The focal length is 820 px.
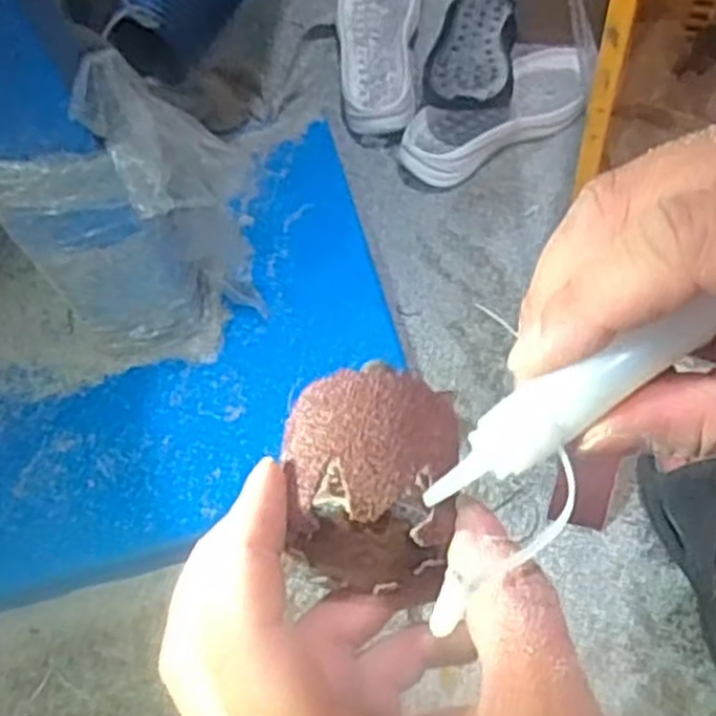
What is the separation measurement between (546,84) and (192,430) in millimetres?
629

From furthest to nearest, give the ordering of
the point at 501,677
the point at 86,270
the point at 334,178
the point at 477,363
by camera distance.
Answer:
the point at 334,178, the point at 477,363, the point at 86,270, the point at 501,677

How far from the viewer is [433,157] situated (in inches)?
40.55

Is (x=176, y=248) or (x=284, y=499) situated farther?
(x=176, y=248)

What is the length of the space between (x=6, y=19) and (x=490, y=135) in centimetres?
59.4

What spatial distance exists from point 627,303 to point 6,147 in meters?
0.602

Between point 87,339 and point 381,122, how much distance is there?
0.443 metres

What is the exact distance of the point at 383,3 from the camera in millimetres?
1144

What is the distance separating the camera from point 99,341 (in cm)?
92.6

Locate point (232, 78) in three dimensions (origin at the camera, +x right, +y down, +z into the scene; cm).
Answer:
(-15.8, -35.3, 113.7)

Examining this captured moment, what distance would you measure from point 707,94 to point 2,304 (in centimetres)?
79.8

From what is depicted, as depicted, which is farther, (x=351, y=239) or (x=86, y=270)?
(x=351, y=239)

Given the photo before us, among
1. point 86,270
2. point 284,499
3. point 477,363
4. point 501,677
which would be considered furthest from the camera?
point 477,363

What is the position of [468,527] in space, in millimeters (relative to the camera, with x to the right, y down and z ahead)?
(26, 40, 188)

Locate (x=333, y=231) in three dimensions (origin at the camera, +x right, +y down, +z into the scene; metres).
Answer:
(-0.025, -0.141, 0.988)

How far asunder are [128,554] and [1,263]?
1.271 feet

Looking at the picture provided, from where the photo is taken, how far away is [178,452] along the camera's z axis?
2.798 feet

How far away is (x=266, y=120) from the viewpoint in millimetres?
1101

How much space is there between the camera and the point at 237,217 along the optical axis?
100.4cm

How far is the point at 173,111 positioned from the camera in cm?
72.1

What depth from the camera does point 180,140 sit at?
0.723 metres

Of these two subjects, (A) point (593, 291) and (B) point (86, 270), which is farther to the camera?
(B) point (86, 270)

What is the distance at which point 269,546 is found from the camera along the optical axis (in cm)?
17.9
